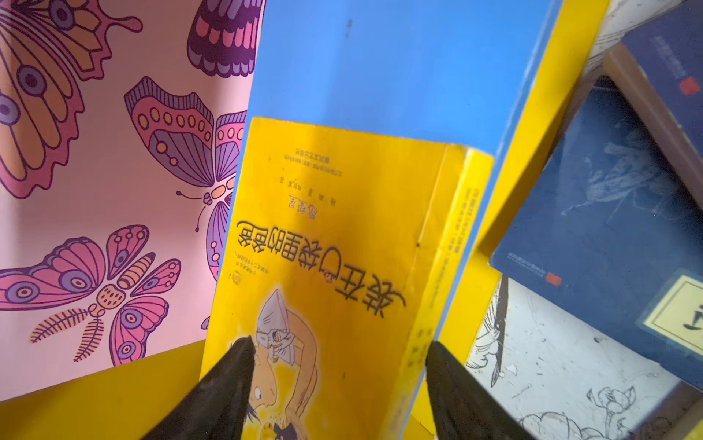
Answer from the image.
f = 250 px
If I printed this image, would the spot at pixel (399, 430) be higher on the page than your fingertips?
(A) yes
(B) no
B

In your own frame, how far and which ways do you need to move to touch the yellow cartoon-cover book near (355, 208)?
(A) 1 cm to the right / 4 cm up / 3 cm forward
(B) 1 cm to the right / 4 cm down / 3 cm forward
A

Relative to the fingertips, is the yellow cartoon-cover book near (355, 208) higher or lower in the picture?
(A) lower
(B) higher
B

